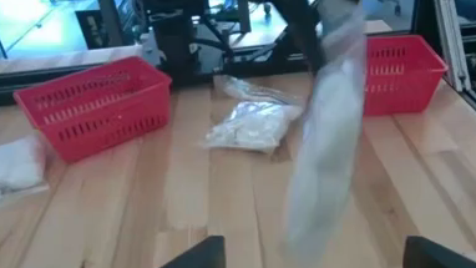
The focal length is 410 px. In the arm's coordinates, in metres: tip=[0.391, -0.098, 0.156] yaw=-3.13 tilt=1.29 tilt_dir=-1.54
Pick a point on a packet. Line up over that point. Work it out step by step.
Packet: at (323, 130)
Where the gripper would land: below the image
Offset right in the image ≈ 0.004 m
Offset up in the image ≈ 0.054 m
Image right, in the arm's axes = (cos(yaw), sin(yaw)) = (cos(-3.13), sin(-3.13)) = (-1.000, -0.012)
Image up, in the arm's axes = (-sin(yaw), cos(yaw)) = (0.012, -1.000)
Move = offset right × image right + offset up × image up = 0.004 × (-1.000, -0.012) + 0.054 × (0.012, -1.000) = (-0.003, -0.054) m
Target = tip + move = (0.391, -0.098) + (-0.003, -0.054) = (0.388, -0.152) m
Length of the move = √((-0.003)² + (-0.054)²) = 0.054 m
Already lined up (within 0.02 m)? 0.054 ≥ 0.02, so no
